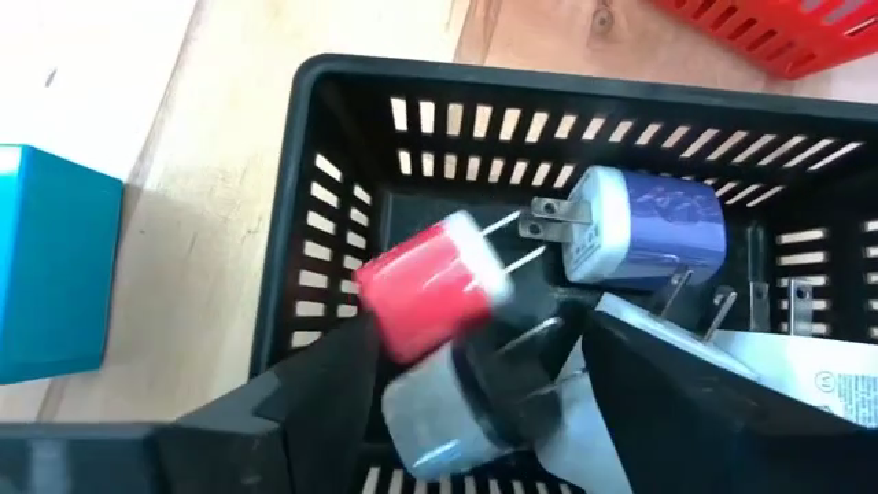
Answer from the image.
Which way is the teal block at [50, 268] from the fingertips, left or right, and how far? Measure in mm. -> Left: 120 millimeters
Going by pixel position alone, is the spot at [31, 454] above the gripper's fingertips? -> No
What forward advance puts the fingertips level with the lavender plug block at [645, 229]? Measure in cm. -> 1.4 centimeters
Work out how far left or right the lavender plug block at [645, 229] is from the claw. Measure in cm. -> Right: 4.3 centimeters
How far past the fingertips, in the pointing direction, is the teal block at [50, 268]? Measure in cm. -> 1.7 centimeters
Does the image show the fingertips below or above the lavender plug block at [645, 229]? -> Below
